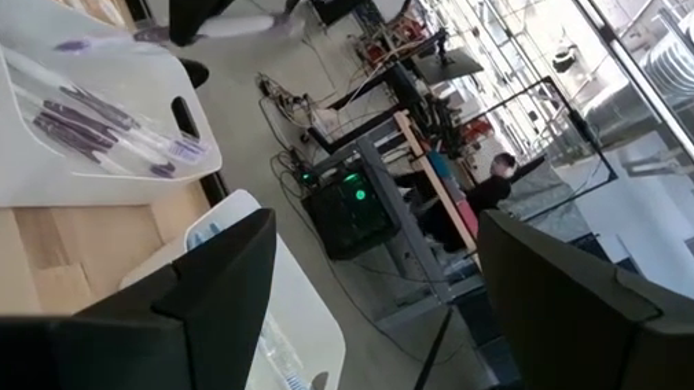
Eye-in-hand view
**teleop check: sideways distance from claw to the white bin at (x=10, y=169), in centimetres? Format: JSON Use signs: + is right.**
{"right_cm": -21.1}

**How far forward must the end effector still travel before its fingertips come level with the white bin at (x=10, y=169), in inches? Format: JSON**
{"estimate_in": 6.1}

